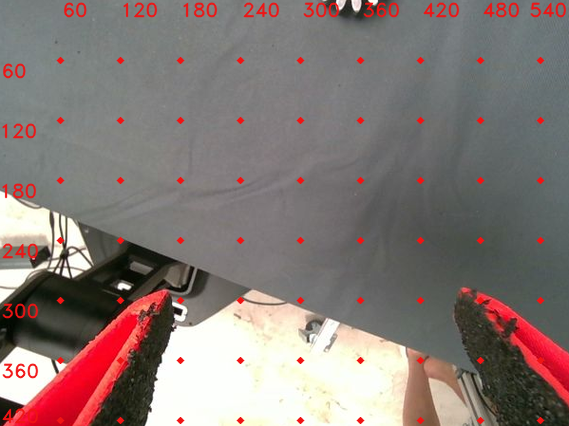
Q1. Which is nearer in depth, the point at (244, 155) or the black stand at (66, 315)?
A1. The point at (244, 155)

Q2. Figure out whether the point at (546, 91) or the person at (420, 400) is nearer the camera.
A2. The point at (546, 91)

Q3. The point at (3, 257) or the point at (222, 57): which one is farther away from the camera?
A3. The point at (3, 257)

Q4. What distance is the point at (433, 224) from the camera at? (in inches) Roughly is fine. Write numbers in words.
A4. Eleven inches

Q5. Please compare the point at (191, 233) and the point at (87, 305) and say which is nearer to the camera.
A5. The point at (191, 233)

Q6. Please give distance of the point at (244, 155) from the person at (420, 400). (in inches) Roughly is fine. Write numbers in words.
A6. Forty-seven inches

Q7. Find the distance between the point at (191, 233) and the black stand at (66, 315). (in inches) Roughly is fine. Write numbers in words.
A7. Fourteen inches

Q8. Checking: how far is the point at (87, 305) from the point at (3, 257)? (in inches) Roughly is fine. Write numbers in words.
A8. Forty inches

